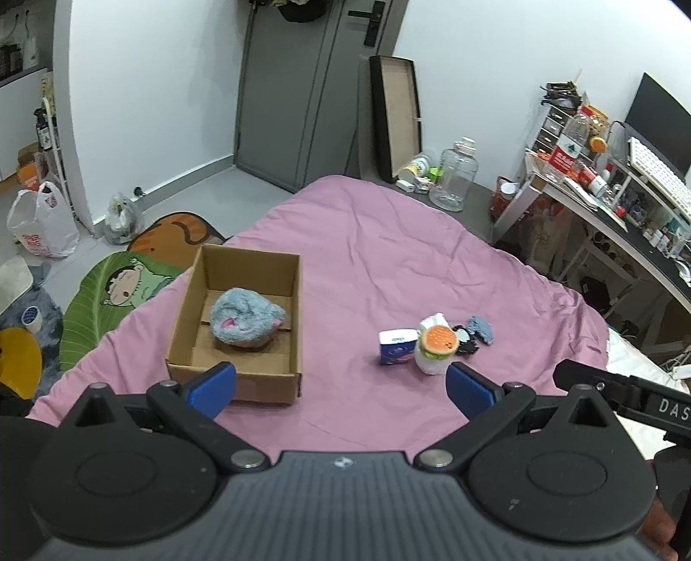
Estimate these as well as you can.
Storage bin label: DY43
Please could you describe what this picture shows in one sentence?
A two-jawed gripper with blue pads faces a bed with a pink cover, on which there are an open cardboard box with a fluffy blue-grey item inside and a group of small objects, with a cluttered desk and a grey door in the background.
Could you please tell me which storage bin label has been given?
DY43
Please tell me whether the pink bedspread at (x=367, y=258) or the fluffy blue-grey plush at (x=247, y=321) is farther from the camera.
the pink bedspread
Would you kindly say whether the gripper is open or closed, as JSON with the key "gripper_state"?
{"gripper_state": "open"}
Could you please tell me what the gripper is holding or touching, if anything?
Nothing that can be seen
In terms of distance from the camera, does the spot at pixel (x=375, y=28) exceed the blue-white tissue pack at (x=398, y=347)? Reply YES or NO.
YES
